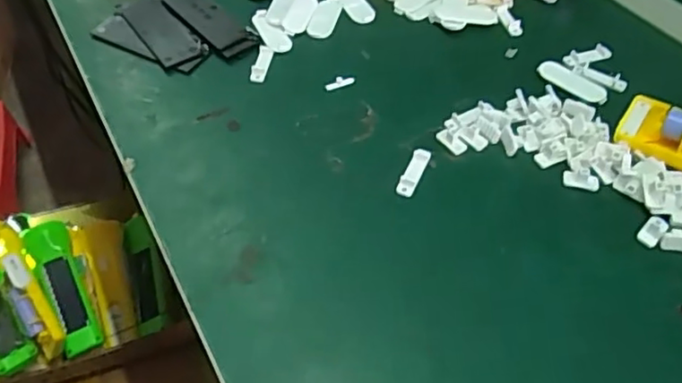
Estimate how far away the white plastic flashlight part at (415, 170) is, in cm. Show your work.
Endpoints: (424, 149), (401, 196)
Real span ≈ 3.1 cm
Apparent span = √((424 − 401)² + (196 − 149)²) = 52 px
Focal length ≈ 620 px
Distance = focal length × real span / apparent span = 620 × 3.1 / 52 = 37.0 cm
